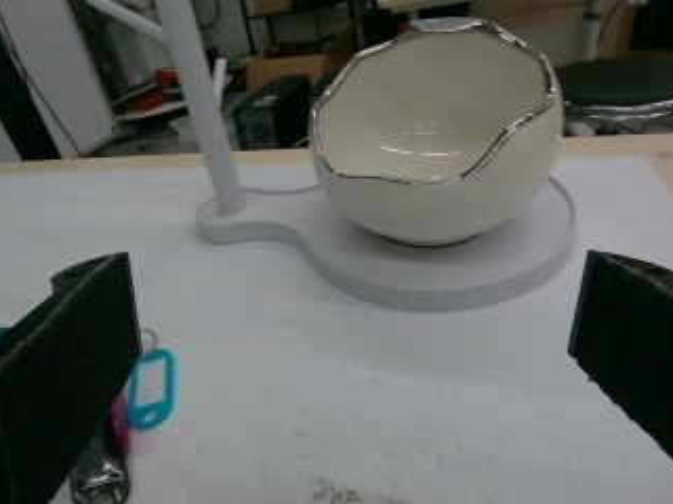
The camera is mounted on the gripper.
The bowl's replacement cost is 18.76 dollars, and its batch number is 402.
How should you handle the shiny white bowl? Gently, since it may be breakable
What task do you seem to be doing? You may be about to pick up something from the table, such as the keys with the tag or the bowl, but it isn't clear which.
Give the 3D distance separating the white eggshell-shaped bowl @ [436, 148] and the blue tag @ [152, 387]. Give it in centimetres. 22.0
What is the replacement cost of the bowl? The bowl's replacement cost is 18.76 dollars.
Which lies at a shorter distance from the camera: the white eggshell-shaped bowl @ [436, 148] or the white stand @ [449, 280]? white stand
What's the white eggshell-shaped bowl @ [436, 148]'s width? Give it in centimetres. 12.6
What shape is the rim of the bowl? Wavy and uneven
